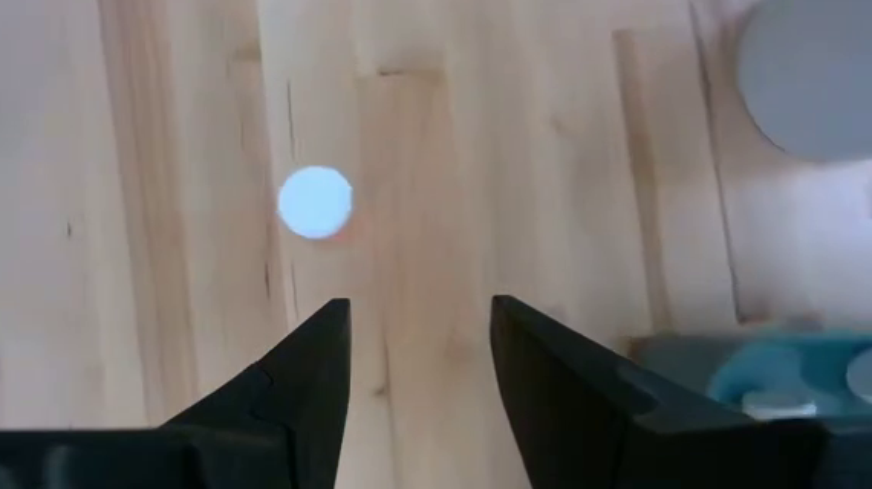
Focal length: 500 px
Euclidean distance, fingertips → the medicine bottle at (314, 202)? (Unit: centimetres) Roughly is fine. Reply in plain English. Answer: From the end effector fingertips to the medicine bottle at (314, 202) it is 8 centimeters.
